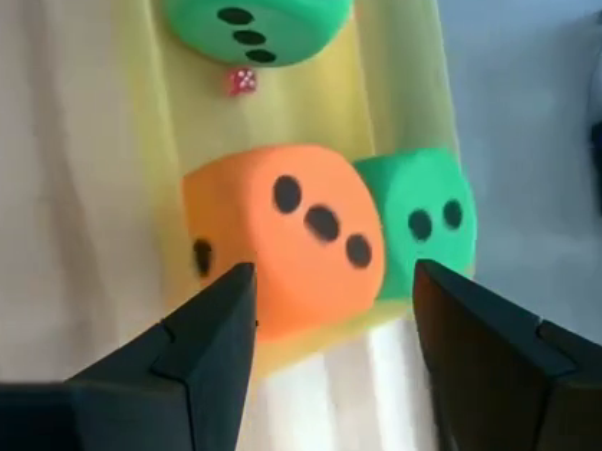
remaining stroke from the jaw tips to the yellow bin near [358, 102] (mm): 250
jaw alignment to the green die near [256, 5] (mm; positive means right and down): (-32, -68)
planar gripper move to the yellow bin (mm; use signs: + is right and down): (29, -9)
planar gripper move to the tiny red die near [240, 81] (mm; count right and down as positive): (-47, -30)
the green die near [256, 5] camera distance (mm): 213
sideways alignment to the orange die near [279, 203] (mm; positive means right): -20
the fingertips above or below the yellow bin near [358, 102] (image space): below
